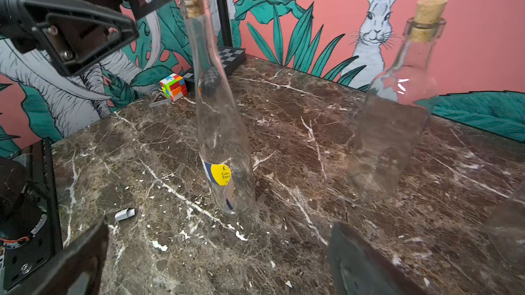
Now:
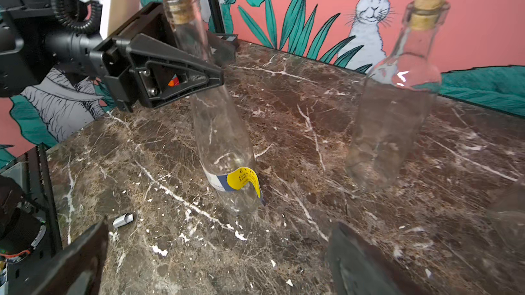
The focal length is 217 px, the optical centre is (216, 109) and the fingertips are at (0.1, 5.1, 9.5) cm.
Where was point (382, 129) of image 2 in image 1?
[382, 142]
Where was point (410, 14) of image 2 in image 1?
[410, 28]
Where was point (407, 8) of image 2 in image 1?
[408, 22]
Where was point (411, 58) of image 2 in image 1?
[410, 69]
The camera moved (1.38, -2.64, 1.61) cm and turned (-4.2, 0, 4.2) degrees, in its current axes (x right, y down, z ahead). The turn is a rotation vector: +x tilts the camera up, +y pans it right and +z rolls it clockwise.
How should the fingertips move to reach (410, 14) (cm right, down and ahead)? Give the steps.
In image 1: (410, 28)
Lens distortion: small
Corrected for the turn = (410, 28) rotated by (4.2, 0, -4.2) degrees = (409, -5)
Parallax in y = -5 − 14 = -19 px
Pixels from centre = -5 − 109 = -114 px
Depth = (focal length × move down − pixels from centre × move ahead) ÷ parallax = (217 × (-2.64) − (-114) × 1.61) ÷ (-19) = (-572.88 − (-183.54)) ÷ (-19) = -389.34 ÷ (-19) = 20.5 cm
Right of the camera ≈ 18.4 cm
Down from the camera ≈ -8.4 cm
Offset = (right, down, depth) − fingertips = (18.4, -8.4, 20.5) − (0.1, 5.1, 9.5) = (18.3, -13.5, 11.0) cm
Would closing now pinch that exact spot? no
